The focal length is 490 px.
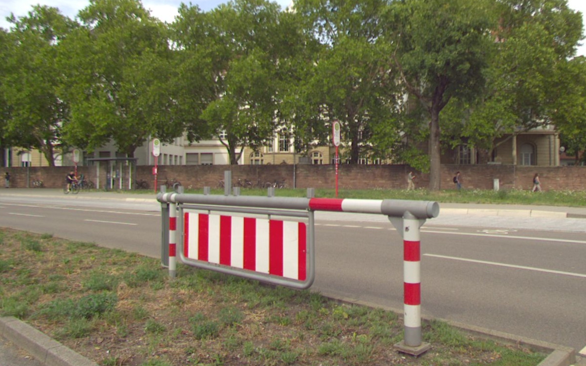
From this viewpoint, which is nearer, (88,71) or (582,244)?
(582,244)

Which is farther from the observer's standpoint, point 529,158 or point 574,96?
point 529,158

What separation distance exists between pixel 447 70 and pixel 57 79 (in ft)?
123

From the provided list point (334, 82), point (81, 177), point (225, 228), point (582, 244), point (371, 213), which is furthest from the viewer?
point (81, 177)

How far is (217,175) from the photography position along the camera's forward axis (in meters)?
45.3

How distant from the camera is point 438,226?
39.8ft

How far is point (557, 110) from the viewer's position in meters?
38.7

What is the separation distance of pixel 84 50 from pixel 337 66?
73.1ft

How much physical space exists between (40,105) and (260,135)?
2039 cm

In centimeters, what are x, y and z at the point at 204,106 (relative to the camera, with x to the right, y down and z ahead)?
(-798, -679, 4523)

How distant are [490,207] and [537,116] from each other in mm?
34271

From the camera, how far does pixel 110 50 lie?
4529 centimetres

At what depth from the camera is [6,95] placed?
44827 mm

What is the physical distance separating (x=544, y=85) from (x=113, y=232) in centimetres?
3314

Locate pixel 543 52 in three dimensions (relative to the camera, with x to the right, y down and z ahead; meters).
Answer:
(17.91, -9.02, 33.13)

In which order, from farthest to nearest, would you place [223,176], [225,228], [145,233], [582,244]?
1. [223,176]
2. [225,228]
3. [145,233]
4. [582,244]

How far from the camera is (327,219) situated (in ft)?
51.4

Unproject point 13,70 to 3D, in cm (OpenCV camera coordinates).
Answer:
(-2619, -1032, 4833)

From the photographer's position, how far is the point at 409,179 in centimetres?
3934

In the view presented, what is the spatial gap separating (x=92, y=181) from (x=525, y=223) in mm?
45871

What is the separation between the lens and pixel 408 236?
9.71m

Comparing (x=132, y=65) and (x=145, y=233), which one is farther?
(x=132, y=65)

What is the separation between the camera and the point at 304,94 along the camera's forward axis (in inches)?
1589
